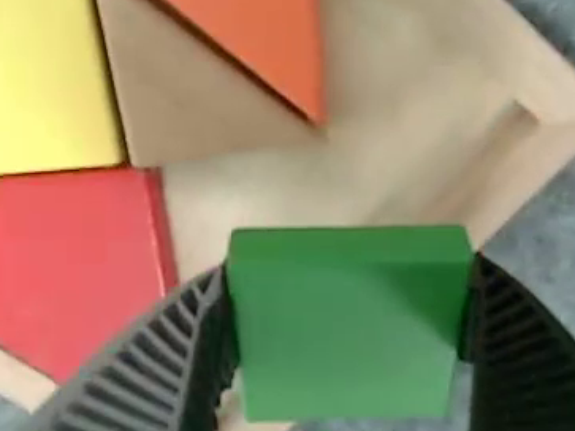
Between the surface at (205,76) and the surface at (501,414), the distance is 7.3 cm.
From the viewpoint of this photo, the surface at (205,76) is 12.5 cm away.
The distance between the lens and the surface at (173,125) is 12.9 cm.
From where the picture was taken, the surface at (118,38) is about 12.2 cm away.
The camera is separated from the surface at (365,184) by 13.9 cm.
